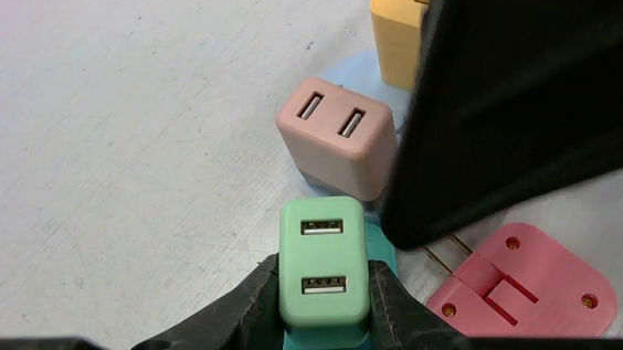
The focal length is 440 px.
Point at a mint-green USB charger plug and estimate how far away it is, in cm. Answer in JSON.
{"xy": [325, 297], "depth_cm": 11.9}
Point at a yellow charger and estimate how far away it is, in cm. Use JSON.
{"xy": [399, 4], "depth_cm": 17.9}
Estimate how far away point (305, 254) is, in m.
0.125
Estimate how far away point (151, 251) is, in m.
0.233
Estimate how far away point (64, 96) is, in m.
0.302
